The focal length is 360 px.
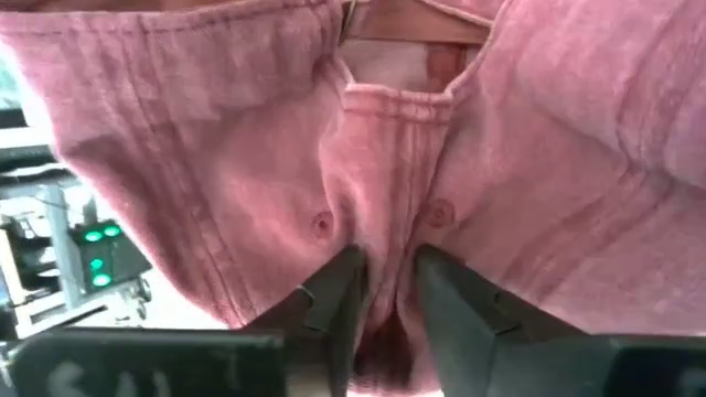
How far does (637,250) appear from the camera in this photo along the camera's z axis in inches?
4.01

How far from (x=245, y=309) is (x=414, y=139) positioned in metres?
0.081

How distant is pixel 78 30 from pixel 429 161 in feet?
0.331

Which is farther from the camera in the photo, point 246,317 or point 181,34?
point 246,317

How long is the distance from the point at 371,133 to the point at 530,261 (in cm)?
5.9

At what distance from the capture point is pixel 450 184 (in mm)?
104

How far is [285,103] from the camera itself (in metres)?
0.122

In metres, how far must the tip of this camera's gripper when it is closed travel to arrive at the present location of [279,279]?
0.038

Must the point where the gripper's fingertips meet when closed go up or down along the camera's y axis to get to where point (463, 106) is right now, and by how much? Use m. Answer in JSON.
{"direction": "up", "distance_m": 0.047}

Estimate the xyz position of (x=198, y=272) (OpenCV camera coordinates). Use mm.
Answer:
(-55, 25, 125)

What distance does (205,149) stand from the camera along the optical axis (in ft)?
0.399

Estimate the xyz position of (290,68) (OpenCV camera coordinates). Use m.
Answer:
(-0.022, -0.044, 0.118)

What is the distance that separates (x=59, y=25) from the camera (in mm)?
92

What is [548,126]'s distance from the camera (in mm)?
103

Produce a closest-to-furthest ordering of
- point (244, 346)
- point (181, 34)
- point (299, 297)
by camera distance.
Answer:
point (244, 346) < point (299, 297) < point (181, 34)

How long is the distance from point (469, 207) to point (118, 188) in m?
0.110

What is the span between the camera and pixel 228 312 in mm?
125

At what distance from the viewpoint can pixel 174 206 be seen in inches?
4.84

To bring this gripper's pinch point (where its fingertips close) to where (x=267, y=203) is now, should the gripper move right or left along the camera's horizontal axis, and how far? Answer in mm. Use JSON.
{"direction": "left", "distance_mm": 40}

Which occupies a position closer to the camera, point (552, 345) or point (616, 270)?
point (552, 345)

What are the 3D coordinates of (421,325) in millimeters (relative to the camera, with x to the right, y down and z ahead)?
(19, 35, 102)

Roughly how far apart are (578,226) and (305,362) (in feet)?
0.310

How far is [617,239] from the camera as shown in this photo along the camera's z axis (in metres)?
0.103

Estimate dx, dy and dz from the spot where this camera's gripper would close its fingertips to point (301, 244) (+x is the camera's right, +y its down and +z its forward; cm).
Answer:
(-2.8, -0.5, 0.7)

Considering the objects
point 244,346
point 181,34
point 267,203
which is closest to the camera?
point 244,346

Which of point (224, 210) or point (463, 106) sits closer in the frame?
point (463, 106)

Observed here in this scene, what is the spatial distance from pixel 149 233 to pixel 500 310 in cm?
11.0
